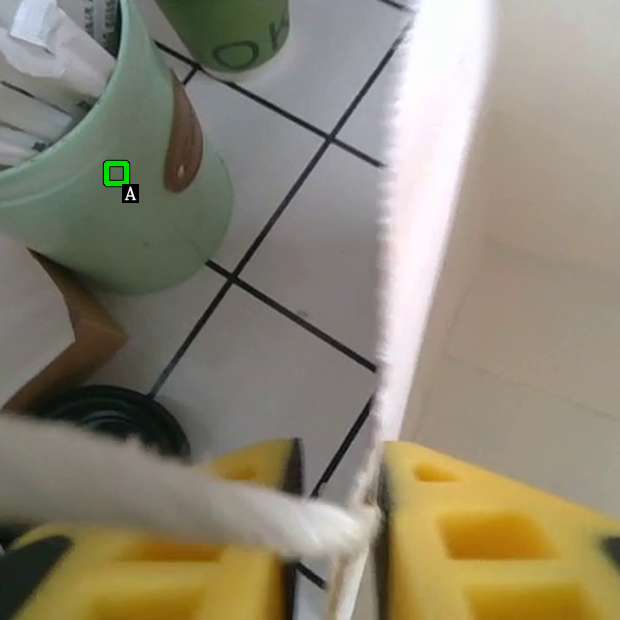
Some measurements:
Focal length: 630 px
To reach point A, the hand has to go left.
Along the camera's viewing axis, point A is 9.4 inches out.
